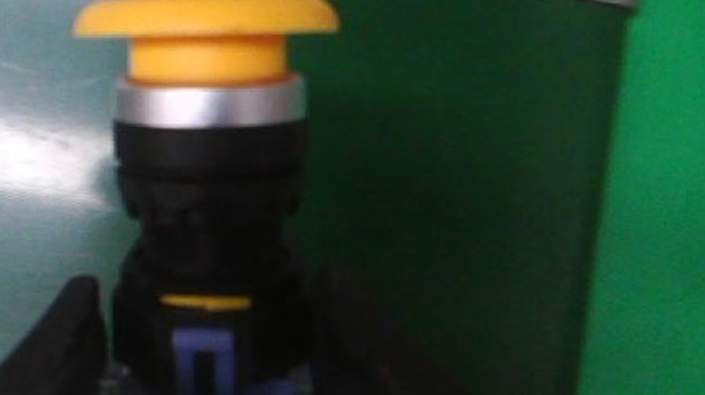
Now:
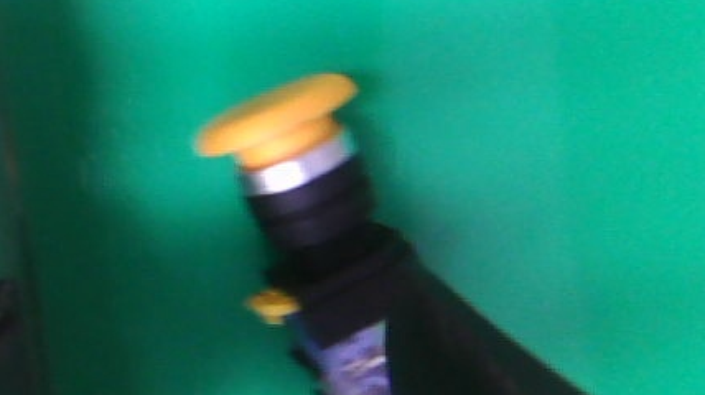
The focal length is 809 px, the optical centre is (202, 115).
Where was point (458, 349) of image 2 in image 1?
on the gripper
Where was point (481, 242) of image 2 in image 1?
out of view
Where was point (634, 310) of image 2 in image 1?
out of view
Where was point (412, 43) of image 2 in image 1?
out of view
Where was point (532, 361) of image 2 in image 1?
on the gripper
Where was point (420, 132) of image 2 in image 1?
out of view
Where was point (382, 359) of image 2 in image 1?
on the gripper
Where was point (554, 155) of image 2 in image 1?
out of view
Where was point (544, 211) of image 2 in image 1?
out of view
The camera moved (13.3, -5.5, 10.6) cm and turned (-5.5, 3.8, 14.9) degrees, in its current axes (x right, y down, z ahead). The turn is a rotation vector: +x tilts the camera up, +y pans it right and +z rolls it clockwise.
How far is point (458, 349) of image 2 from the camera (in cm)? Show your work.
Match in image 1: it moves with the camera, so can't triangulate
Depth ~ 8.9 cm
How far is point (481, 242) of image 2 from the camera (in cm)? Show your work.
Match in image 1: out of view, so can't triangulate
Depth ~ 21.3 cm
